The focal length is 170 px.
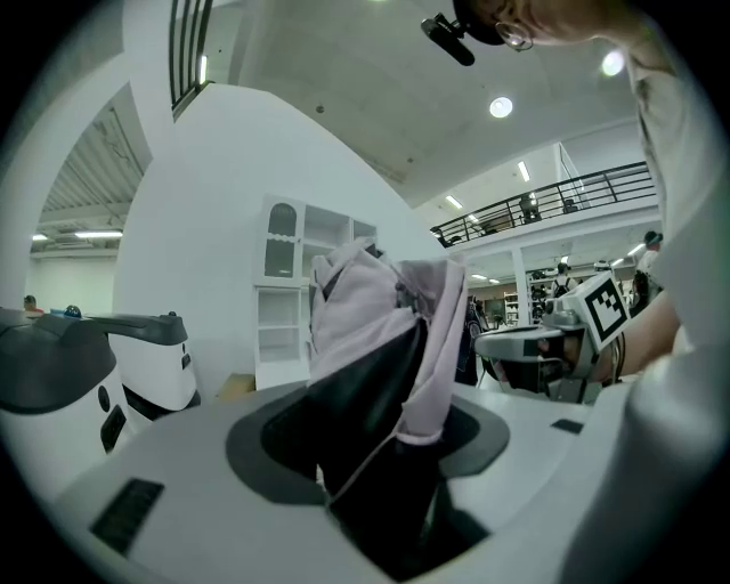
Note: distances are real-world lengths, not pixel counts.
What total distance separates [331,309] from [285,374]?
0.96 meters

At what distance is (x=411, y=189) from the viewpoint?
4648 millimetres

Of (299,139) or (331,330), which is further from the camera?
(299,139)

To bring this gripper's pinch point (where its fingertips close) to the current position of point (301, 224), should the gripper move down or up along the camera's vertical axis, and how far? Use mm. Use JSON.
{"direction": "up", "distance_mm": 538}

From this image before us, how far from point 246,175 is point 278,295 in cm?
105.5

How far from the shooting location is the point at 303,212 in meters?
1.13

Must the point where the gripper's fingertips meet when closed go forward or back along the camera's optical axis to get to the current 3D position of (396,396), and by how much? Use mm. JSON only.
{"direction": "back", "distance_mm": 35}

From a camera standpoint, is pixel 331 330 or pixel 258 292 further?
pixel 258 292

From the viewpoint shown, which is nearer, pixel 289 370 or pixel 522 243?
pixel 289 370

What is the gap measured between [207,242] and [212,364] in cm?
85.2

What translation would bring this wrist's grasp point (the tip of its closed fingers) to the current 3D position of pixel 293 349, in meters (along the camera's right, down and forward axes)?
(-0.538, 0.363, 1.077)

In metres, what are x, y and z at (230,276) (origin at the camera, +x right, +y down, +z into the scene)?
(-0.943, -0.118, 1.029)

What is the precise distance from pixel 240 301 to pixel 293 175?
1.19 metres

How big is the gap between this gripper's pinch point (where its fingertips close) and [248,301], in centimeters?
128.9

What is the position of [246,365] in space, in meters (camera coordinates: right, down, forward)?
(-0.838, 0.512, 1.029)

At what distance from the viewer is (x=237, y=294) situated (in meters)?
1.05

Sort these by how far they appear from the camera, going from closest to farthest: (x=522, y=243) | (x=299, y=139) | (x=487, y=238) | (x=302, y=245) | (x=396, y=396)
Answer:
(x=396, y=396) → (x=302, y=245) → (x=299, y=139) → (x=522, y=243) → (x=487, y=238)

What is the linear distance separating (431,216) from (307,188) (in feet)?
15.72

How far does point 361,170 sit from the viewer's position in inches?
70.49

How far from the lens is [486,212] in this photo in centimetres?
367.0

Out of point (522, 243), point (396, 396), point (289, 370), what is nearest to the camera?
point (396, 396)

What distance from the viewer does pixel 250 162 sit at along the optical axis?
1.10 meters

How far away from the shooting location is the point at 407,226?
2.16 meters

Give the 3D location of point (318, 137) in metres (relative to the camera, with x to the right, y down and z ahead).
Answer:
(-0.520, -1.741, 1.500)

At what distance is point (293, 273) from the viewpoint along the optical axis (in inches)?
41.86

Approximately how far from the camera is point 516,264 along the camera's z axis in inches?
120.17

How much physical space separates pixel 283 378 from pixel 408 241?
6.569 ft
